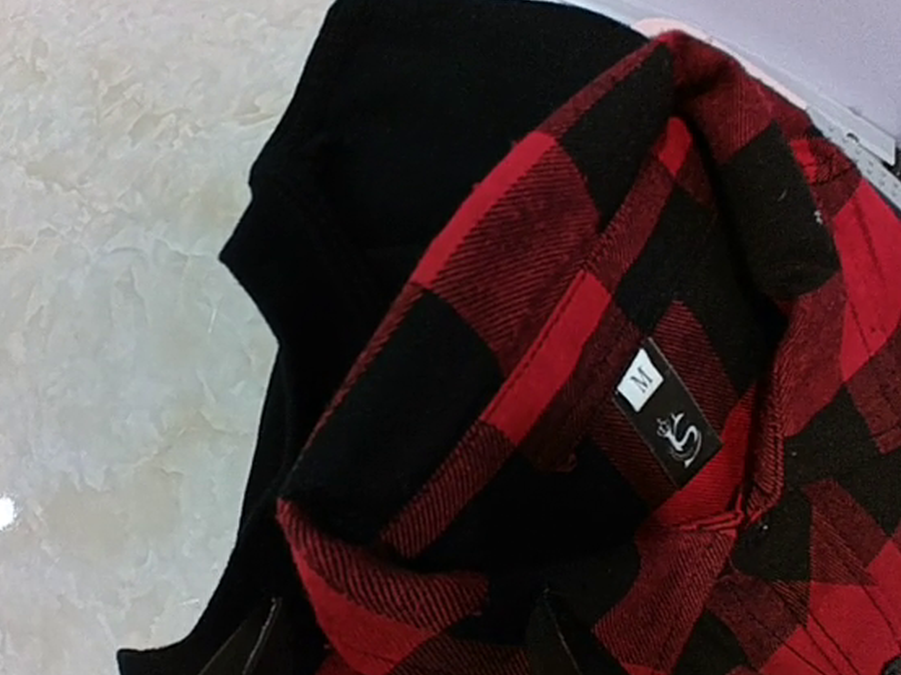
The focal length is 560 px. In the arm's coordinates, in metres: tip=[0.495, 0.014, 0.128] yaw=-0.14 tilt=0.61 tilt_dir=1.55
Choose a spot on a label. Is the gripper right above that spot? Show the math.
Label: pixel (654, 399)
Spot straight below the gripper: (409, 625)
Gap right in the picture ≈ 0.054 m
Gap up in the picture ≈ 0.041 m
Picture right, in the arm's axes = (cos(yaw), sin(yaw)) = (cos(-0.14), sin(-0.14)) = (0.990, -0.140)
Picture up, in the arm's axes = (-sin(yaw), cos(yaw)) = (0.140, 0.990)
Move = gap right * picture right + gap up * picture up = 0.054 * (0.990, -0.140) + 0.041 * (0.140, 0.990) = (0.059, 0.033) m
Goal = tip + move = (0.495, 0.014) + (0.059, 0.033) = (0.554, 0.047) m
Length of the move = sqrt(0.059^2 + 0.033^2) = 0.068 m
Lined up (within 0.02 m)? 0.068 >= 0.02, so no
